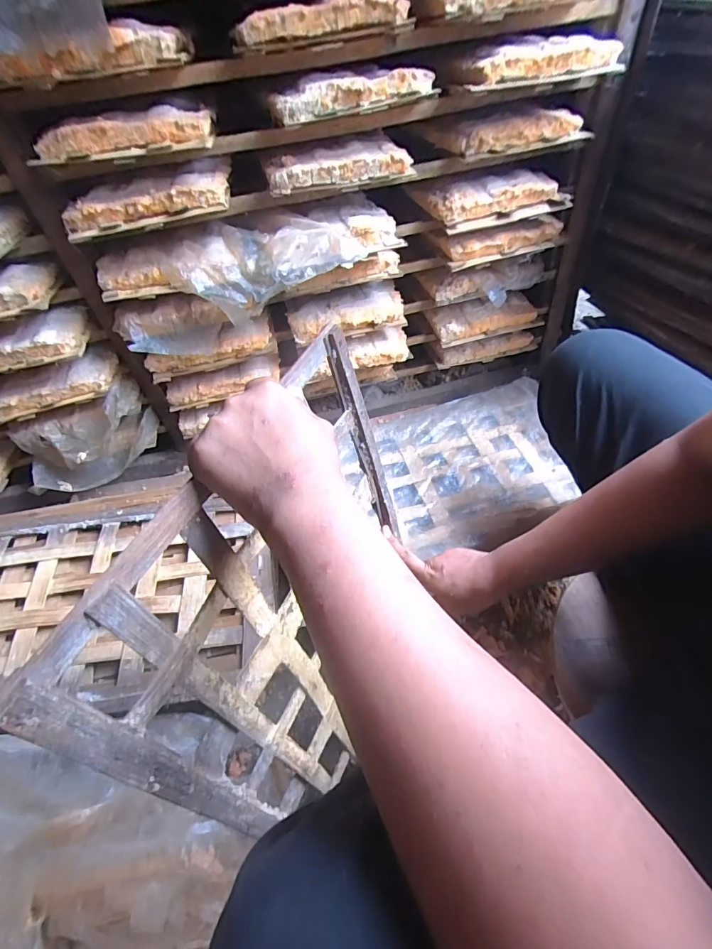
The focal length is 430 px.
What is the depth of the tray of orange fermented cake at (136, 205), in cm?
62.8
